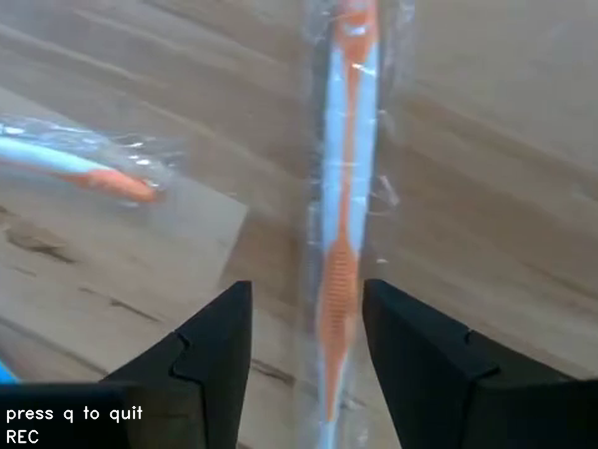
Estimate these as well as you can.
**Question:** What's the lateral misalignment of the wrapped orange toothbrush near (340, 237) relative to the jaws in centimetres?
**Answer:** Should be 0.9 cm right.

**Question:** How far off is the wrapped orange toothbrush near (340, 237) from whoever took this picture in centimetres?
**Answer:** Roughly 12.1 cm.

